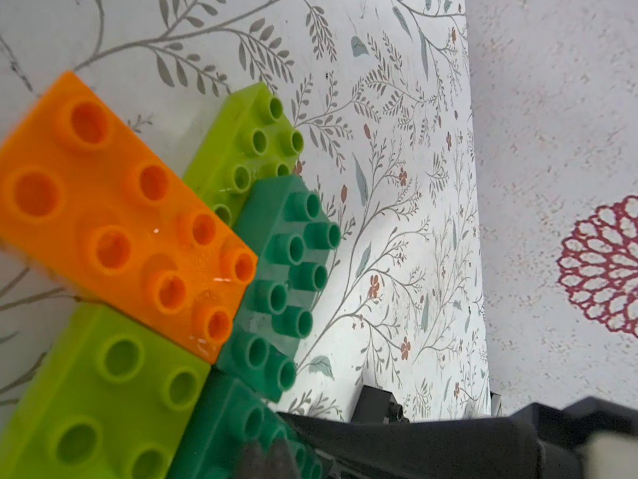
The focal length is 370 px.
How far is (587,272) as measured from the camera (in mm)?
524

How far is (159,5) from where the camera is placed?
0.119m

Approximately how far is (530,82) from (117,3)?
1.695 feet

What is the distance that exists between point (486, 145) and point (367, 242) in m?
0.368

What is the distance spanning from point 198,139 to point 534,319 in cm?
57.7

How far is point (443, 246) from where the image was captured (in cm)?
38.4

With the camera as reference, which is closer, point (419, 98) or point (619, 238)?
point (419, 98)

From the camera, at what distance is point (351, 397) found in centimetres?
23.2

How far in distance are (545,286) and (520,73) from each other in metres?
0.267

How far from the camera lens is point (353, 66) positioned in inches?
9.32

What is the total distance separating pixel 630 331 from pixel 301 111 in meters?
0.545

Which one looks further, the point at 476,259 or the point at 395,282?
the point at 476,259

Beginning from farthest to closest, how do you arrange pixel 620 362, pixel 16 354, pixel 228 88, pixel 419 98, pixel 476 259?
1. pixel 620 362
2. pixel 476 259
3. pixel 419 98
4. pixel 228 88
5. pixel 16 354

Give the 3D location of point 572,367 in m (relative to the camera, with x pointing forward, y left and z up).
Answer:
(0.563, -0.350, -0.170)

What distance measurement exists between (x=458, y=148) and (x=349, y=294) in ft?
0.855

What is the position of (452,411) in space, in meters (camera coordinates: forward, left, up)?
(0.407, -0.138, -0.172)

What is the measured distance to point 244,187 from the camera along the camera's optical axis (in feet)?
0.427

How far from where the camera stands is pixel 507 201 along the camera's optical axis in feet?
1.785

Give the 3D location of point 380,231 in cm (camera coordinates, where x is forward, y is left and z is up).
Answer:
(26.7, -4.1, 0.5)

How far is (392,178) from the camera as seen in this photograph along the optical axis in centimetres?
28.3

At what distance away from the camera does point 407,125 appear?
1.006 ft

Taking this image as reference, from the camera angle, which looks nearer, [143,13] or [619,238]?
[143,13]

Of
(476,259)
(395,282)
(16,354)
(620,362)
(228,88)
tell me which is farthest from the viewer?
(620,362)
